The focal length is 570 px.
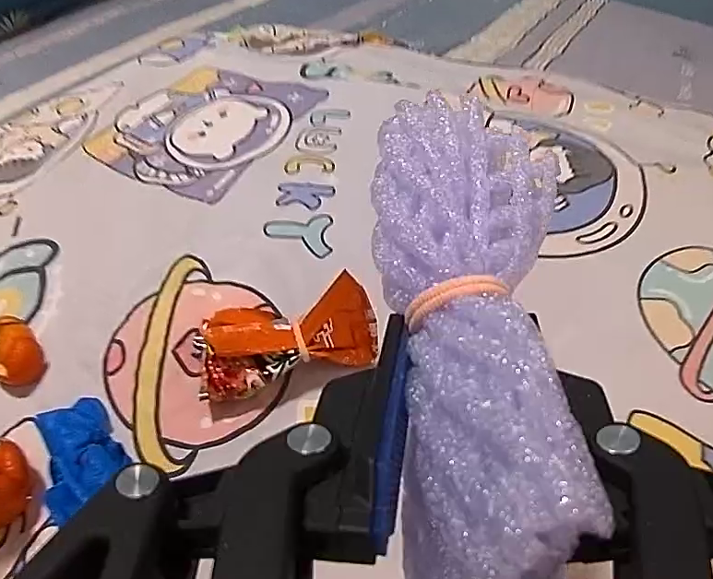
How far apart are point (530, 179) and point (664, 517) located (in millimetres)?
91

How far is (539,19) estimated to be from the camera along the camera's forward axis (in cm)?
106.7

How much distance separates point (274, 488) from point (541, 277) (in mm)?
363

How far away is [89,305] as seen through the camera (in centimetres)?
44.2

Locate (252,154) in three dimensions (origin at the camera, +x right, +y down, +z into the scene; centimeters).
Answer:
(-11.5, -14.1, 59.5)

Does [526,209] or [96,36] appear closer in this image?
[526,209]

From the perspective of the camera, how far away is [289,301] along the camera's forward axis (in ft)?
1.427

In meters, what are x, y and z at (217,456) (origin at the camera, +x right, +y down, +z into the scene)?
(-0.089, 0.105, 0.337)

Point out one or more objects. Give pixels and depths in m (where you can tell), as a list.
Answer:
- purple foam net (465,252)
- blue glove (82,454): 0.302 m
- orange snack wrapper (280,339): 0.354 m

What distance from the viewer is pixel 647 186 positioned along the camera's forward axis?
0.472 meters

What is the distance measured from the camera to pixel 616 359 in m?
0.339

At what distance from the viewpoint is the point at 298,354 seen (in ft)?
1.160

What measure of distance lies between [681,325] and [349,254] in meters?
0.264

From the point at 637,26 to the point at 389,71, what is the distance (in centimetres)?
68.0

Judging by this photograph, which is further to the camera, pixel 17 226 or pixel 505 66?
pixel 505 66

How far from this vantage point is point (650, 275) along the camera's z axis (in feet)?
1.280

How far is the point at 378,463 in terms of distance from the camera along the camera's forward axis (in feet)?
0.275

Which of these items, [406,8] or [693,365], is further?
[406,8]
